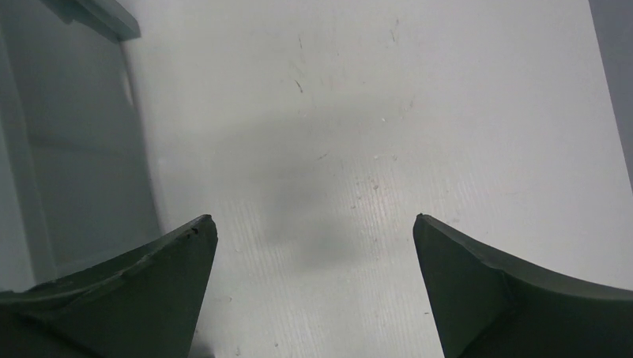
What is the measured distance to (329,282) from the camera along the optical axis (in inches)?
12.14

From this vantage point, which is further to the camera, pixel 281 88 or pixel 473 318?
pixel 281 88

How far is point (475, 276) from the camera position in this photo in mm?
94

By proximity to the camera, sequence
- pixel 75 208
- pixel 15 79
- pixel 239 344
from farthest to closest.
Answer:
pixel 239 344 > pixel 75 208 > pixel 15 79

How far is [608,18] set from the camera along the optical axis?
0.325 meters

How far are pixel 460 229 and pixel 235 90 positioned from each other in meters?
0.244

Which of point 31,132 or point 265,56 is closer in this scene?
point 31,132

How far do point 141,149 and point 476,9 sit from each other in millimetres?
337

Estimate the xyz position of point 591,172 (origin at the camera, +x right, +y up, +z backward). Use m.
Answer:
(0.260, 0.006, -0.317)

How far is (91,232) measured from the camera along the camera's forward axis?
20.4cm

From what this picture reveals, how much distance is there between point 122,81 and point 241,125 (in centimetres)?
10.8

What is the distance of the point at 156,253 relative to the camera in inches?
3.94

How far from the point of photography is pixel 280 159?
0.312 metres

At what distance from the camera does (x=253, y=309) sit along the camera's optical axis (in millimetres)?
306

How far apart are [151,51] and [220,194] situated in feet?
0.479

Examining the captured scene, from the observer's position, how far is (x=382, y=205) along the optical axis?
31.2cm

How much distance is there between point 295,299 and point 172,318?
21.3 centimetres

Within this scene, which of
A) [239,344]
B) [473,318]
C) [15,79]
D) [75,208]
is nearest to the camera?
[473,318]

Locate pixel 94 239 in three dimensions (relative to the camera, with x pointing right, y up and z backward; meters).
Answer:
(-0.134, -0.036, -0.205)

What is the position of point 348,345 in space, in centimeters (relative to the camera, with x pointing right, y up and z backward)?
(2.9, -15.1, -30.7)

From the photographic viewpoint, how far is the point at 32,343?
55mm

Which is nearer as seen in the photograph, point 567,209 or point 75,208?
point 75,208

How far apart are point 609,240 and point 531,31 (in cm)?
21.2
